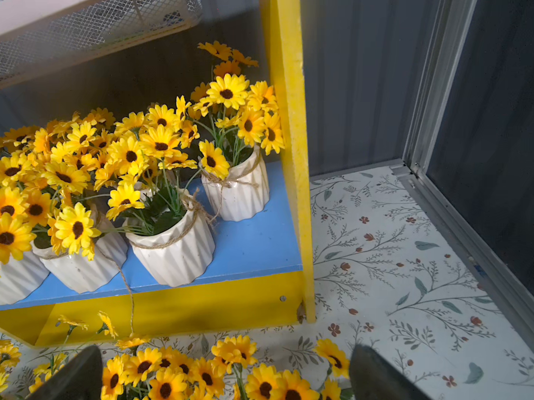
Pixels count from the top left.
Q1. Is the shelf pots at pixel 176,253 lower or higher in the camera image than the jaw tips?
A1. higher

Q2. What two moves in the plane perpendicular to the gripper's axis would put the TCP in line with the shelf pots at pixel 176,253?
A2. left 6.1 cm, down 7.2 cm

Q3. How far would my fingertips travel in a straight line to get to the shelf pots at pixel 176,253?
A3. about 19.5 cm

